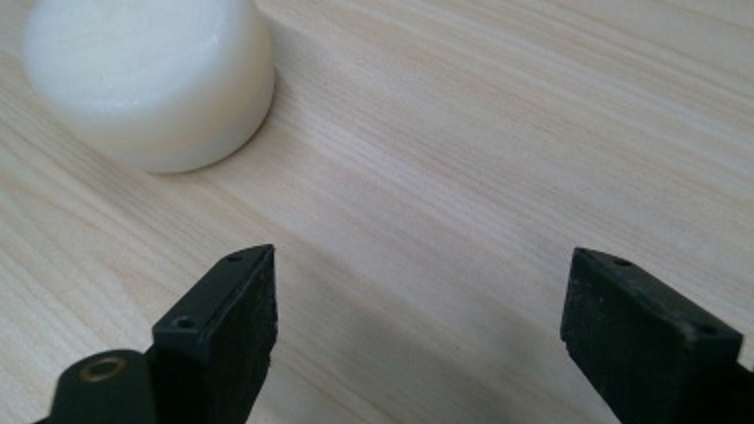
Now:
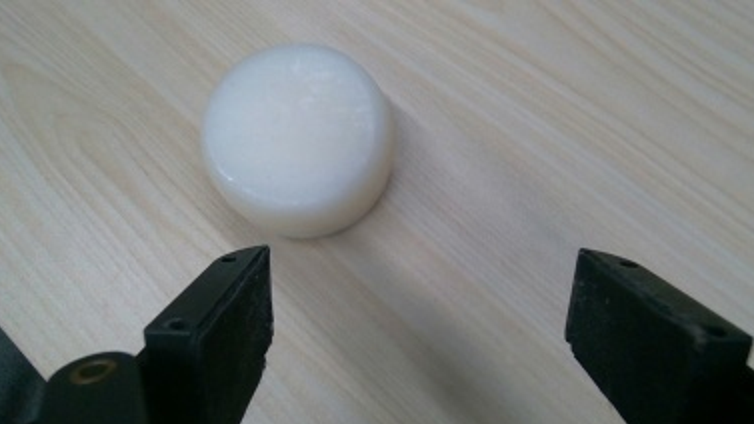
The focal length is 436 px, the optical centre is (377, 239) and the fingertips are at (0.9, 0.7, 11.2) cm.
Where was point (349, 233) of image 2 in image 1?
[238, 161]
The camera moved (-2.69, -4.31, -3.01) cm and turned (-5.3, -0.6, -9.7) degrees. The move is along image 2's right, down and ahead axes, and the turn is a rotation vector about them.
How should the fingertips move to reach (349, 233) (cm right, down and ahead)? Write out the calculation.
Same point in image 1: (238, 161)
Lens distortion: small
Without the rotation = (238, 161) rotated by (5.3, 0.6, 9.7) degrees = (259, 96)
Parallax in y = 96 - 233 = -137 px
Pixels from centre = 96 - 239 = -143 px
Depth = (focal length · move down - pixels from centre · move ahead) / parallax = (436 · (-4.31) - (-143) · (-3.01)) / (-137) = (-1879.16 - 430.43) / (-137) = -2309.59 / (-137) = 16.9 cm
Right of the camera = (x - centre x) · depth / focal length = (349 - 377) · 16.9 / 436 = -1.1 cm
Down from the camera = (y - centre y) · depth / focal length = (233 - 239) · 16.9 / 436 = -0.2 cm
Offset = (right, down, depth) - fingertips = (-1.1, -0.2, 16.9) - (0.9, 0.7, 11.2) = (-2.0, -0.9, 5.7) cm
Between the fingers? no
